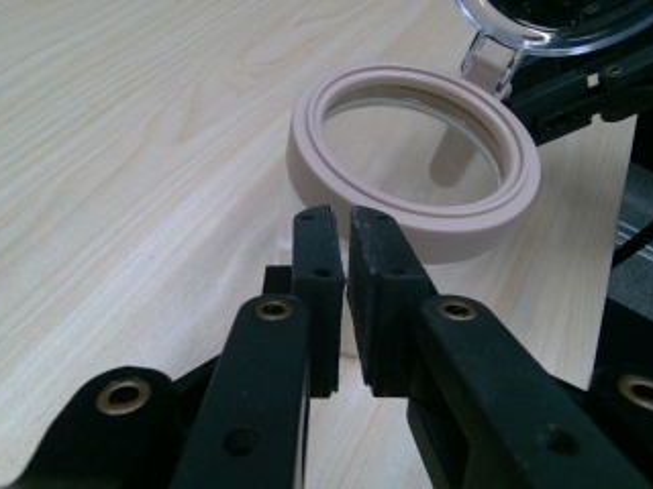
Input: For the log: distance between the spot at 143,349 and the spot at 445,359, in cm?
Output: About 15.0 centimetres.
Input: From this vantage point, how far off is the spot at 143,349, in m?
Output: About 0.180 metres.
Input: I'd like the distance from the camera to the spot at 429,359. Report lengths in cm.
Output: About 7.2 centimetres.
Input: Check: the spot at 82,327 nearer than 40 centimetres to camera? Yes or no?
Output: Yes.
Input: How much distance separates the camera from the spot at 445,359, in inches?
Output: About 2.6 inches.
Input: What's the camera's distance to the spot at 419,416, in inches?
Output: About 3.0 inches.
